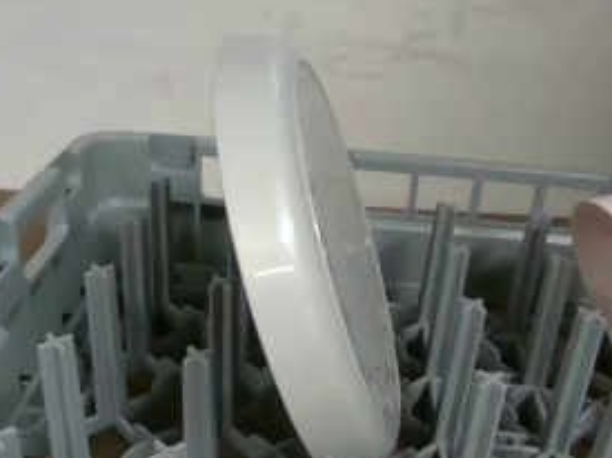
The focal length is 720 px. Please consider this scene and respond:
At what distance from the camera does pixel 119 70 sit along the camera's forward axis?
0.58m

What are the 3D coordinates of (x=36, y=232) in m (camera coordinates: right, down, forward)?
(-0.148, 0.002, 0.403)

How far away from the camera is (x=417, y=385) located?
1.244 ft

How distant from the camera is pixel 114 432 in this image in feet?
1.12

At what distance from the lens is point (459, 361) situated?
1.039 ft

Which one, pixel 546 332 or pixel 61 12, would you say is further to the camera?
pixel 61 12

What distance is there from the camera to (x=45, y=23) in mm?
564

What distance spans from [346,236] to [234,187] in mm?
71

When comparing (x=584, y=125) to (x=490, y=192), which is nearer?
(x=490, y=192)

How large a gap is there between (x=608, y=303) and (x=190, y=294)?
24.6 cm

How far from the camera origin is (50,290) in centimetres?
38.2

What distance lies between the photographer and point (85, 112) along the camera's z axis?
0.59 m

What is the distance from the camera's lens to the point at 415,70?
58.7cm

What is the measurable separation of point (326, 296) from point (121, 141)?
26.9 cm

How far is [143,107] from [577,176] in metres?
0.34

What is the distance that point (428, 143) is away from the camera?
613mm

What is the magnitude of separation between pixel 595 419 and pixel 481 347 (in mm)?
74

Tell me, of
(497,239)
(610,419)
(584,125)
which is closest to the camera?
(610,419)

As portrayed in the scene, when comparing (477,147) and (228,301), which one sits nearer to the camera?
(228,301)

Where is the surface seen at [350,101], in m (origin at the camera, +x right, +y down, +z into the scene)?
(0.037, -0.103, 0.596)

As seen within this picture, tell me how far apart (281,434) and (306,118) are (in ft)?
0.56

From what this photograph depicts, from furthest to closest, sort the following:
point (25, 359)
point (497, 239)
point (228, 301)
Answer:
point (497, 239)
point (25, 359)
point (228, 301)

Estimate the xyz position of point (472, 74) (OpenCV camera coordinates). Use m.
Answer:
(0.135, -0.124, 0.590)
